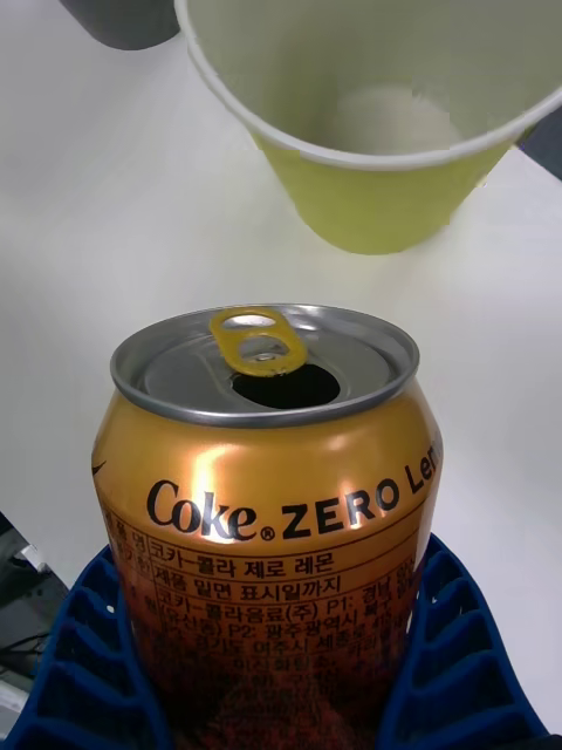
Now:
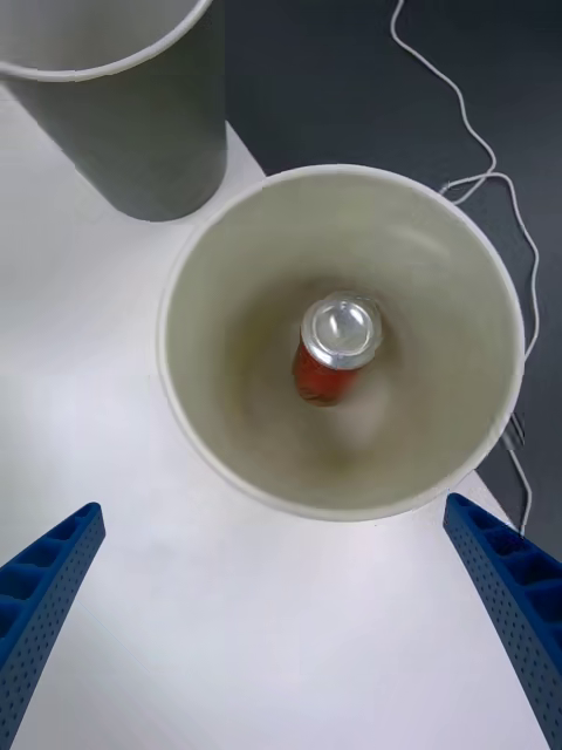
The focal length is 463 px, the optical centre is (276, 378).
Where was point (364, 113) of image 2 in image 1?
out of view
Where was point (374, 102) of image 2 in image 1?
out of view
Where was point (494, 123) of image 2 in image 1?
out of view
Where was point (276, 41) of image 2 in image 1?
out of view
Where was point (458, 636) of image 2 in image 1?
out of view
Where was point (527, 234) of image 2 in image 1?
out of view
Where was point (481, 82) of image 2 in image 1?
out of view
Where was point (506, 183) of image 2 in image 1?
out of view
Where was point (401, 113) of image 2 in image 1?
out of view
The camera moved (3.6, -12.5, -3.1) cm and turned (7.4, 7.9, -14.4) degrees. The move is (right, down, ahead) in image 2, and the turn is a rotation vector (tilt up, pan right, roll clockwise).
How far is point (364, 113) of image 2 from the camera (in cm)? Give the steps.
In image 1: out of view, so can't triangulate
Depth by eye ≈ 119.8 cm
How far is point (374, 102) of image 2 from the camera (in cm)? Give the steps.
In image 1: out of view, so can't triangulate
Depth by eye ≈ 120.5 cm
